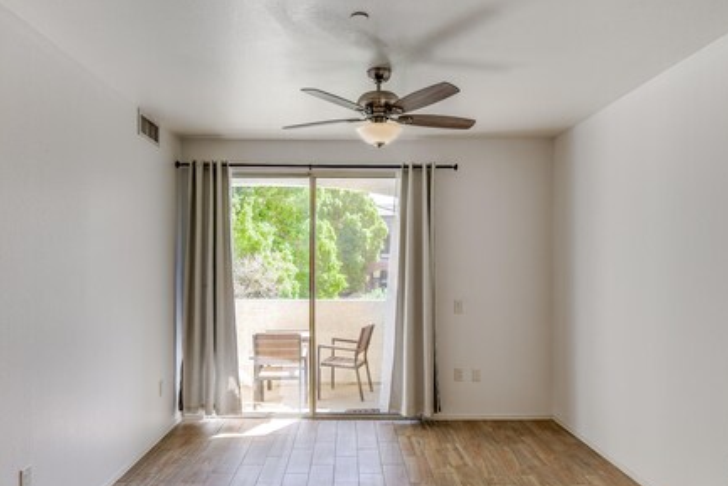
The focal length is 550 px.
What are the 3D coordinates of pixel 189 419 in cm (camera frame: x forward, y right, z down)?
(477, -155, 157)

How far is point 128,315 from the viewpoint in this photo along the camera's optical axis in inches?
147

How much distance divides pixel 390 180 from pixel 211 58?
7.52 ft

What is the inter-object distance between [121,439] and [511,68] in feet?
11.0

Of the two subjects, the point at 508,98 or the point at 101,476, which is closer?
the point at 101,476

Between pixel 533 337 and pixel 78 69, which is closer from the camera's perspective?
pixel 78 69

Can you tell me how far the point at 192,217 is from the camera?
4.73 metres

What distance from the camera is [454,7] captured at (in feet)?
8.12

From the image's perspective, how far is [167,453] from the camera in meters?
3.93

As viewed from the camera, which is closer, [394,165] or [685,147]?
[685,147]

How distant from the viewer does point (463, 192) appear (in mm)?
4976

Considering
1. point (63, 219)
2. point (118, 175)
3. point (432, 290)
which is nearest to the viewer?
point (63, 219)

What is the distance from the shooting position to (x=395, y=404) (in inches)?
191

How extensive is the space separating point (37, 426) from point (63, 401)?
0.25m

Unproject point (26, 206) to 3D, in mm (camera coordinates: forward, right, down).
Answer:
(2511, -1563, -169)

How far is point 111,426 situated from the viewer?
3374 millimetres

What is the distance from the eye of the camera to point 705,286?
9.51ft

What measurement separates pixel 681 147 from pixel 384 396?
119 inches

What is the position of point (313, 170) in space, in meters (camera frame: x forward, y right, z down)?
(4.90, -0.45, -0.63)

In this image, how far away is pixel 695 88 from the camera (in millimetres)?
3036

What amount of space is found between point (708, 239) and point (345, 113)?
245 cm

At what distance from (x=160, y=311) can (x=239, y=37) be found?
2.50 metres

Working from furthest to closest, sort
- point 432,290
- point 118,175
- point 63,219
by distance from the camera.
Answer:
point 432,290 > point 118,175 > point 63,219
